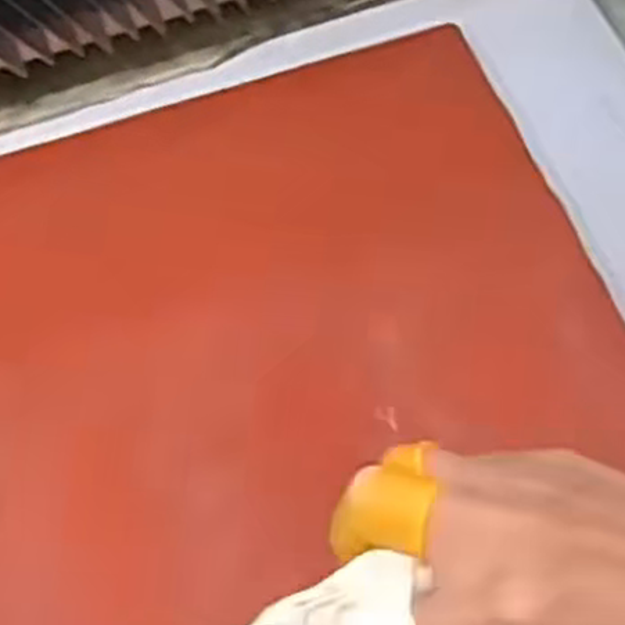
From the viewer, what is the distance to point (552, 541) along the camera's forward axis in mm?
258

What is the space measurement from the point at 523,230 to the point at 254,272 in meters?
0.126

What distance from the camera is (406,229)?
18.70 inches

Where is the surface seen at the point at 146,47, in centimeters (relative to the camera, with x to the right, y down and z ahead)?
(-8.7, -14.1, 55.3)

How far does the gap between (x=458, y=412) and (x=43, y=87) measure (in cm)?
28.5

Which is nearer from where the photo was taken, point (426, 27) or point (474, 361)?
point (474, 361)

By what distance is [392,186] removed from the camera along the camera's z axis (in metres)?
0.487

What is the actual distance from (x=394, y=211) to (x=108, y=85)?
17.5cm

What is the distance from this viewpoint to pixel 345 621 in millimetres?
274

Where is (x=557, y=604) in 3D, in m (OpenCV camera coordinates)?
(0.061, 0.073, 0.251)

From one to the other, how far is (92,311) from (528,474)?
0.246 m

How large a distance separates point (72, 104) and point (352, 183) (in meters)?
0.158

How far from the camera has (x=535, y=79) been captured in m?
0.510

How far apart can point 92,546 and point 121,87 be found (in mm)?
250

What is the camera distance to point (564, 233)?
468mm

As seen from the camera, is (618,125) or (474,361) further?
(618,125)

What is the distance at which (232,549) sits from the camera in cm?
40.0

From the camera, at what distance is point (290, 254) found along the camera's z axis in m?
0.472

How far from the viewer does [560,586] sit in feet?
0.827

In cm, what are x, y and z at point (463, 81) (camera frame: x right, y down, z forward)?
(7.7, -11.9, 51.4)

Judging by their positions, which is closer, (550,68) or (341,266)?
(341,266)
